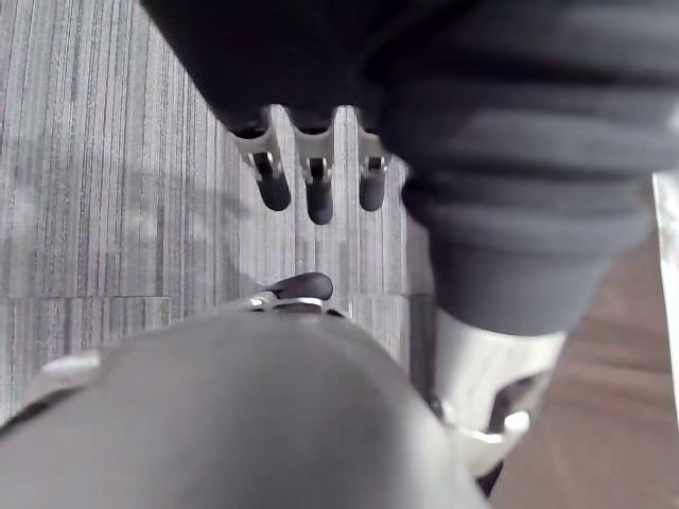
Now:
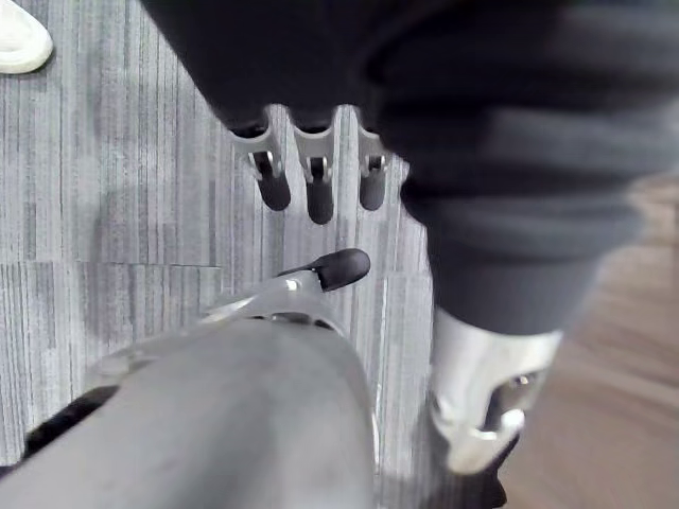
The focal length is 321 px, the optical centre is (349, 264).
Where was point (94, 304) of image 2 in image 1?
[24, 345]
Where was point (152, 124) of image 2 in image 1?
[98, 152]
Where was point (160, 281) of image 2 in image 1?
[100, 315]
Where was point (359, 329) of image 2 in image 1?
hidden
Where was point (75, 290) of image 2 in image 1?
[3, 329]
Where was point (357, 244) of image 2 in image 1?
[317, 267]
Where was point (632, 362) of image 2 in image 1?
[600, 359]
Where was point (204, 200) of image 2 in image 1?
[152, 227]
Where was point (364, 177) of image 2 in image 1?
on the gripper
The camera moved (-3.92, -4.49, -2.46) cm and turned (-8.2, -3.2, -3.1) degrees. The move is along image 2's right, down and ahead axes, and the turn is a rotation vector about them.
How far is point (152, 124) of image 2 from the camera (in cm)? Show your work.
Match in image 1: (98, 152)
Lens distortion: small
With the camera's turn undone = (98, 152) rotated by (8.2, 3.2, 3.1) degrees = (118, 90)
Disparity in x = 118 - 152 = -34 px
Pixels from centre = 118 - 349 = -231 px
Depth = (focal length · move right - pixels from centre · move ahead) / disparity = (321 · (-3.92) - (-231) · (-2.46)) / (-34) = (-1258.32 - 568.26) / (-34) = -1826.58 / (-34) = 53.7 cm
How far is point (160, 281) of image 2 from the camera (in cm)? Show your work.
Match in image 1: (100, 315)
Lens distortion: small
With the camera's turn undone = (100, 315) rotated by (8.2, 3.2, 3.1) degrees = (129, 255)
Disparity in x = 129 - 160 = -31 px
Pixels from centre = 129 - 349 = -220 px
Depth = (focal length · move right - pixels from centre · move ahead) / disparity = (321 · (-3.92) - (-220) · (-2.46)) / (-31) = (-1258.32 - 541.2) / (-31) = -1799.52 / (-31) = 58.0 cm
